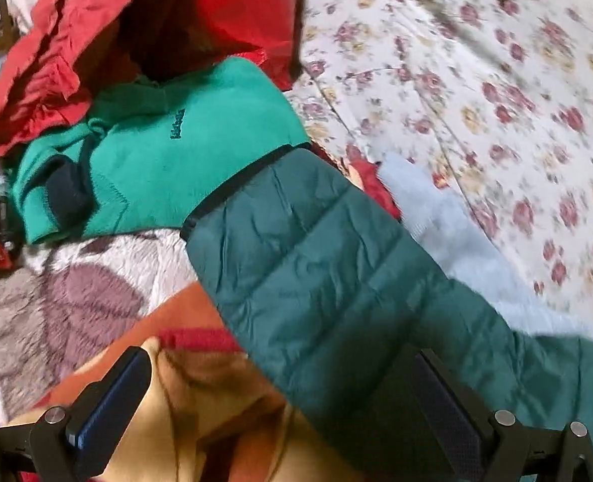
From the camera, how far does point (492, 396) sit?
0.14 metres

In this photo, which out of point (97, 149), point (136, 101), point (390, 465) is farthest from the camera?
point (136, 101)

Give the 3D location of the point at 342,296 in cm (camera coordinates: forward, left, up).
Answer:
(18.2, -2.8, -3.3)

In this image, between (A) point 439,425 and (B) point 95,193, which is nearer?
(A) point 439,425

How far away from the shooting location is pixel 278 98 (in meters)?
0.27

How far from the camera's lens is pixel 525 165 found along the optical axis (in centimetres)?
24.2

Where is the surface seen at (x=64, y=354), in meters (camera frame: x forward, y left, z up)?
(0.132, 0.133, -0.063)

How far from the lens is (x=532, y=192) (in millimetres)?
238

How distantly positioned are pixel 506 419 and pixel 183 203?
7.92 inches

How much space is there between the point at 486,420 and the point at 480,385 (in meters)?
0.12

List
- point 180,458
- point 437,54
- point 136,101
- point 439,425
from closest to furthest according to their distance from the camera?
1. point 439,425
2. point 180,458
3. point 136,101
4. point 437,54

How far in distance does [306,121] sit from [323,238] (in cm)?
18.9

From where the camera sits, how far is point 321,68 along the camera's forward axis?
1.145 feet

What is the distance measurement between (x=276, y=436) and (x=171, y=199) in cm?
16.6

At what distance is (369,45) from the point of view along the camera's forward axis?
0.31m

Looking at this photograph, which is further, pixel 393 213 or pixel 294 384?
pixel 393 213

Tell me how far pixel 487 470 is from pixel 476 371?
0.14 metres

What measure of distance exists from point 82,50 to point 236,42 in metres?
0.19

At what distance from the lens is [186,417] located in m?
0.13

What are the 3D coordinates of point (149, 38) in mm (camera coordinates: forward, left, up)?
(252, 150, 221)

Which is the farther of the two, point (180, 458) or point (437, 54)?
point (437, 54)

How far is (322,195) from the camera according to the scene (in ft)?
0.66

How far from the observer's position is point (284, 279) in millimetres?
177
